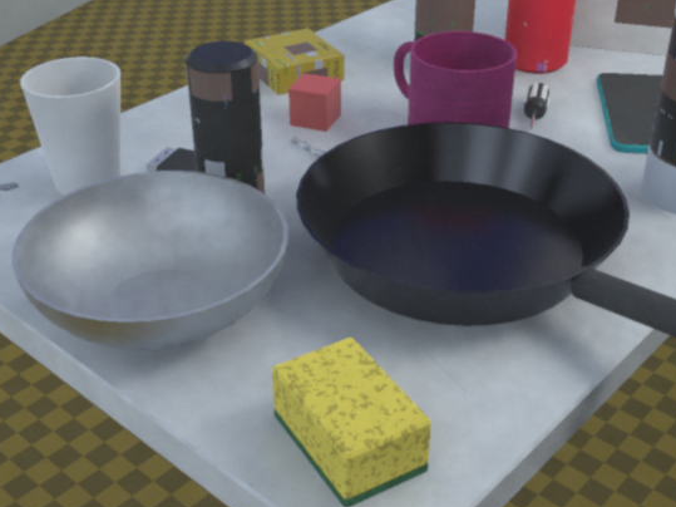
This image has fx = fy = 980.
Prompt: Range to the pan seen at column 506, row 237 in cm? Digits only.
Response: 74.4

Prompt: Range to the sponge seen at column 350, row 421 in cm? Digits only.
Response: 53.0

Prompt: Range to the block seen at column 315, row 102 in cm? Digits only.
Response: 88.6

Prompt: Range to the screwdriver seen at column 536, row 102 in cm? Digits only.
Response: 90.3

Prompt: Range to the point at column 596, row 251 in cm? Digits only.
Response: 70.1

